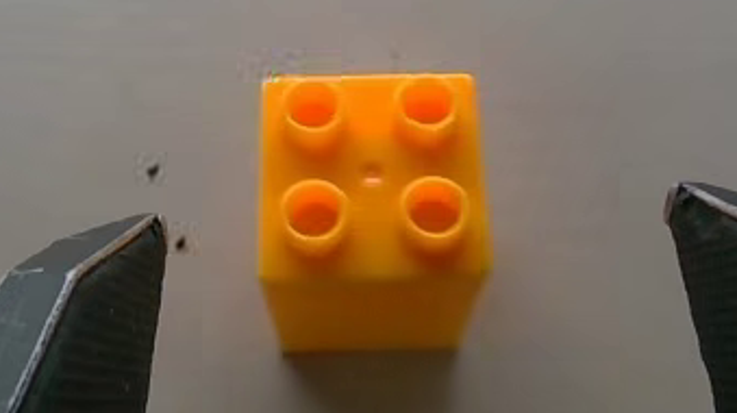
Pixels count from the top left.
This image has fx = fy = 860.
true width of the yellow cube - 0.03 m.
